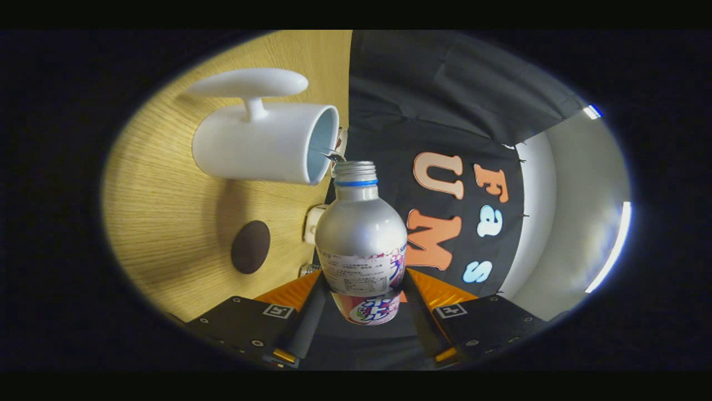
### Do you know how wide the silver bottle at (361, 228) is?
5.8 cm

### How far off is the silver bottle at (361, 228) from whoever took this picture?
10.0 cm

